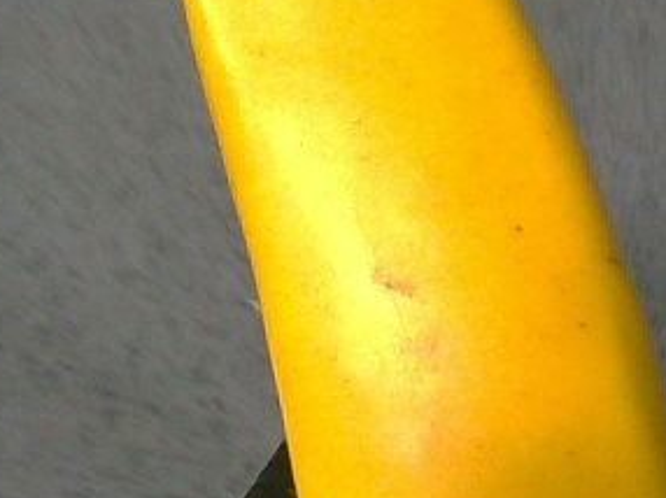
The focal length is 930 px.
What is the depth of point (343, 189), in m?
0.078
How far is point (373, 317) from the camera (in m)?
0.074
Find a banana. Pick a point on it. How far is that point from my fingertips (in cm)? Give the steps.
Where the fingertips would meet: pixel (449, 447), depth ≈ 10.0 cm
Banana: pixel (422, 275), depth ≈ 7.4 cm
Ahead = object depth - fingertip depth = 7.4 - 10.0 = -2.6 cm
Right of the fingertips ≈ -0.4 cm
Down from the fingertips ≈ -2.0 cm
Straight-line distance = sqrt(ahead^2 + right^2 + down^2) = sqrt((-2.6)^2 + (-0.4)^2 + (-2.0)^2) = 3.3 cm
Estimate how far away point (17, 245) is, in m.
0.311
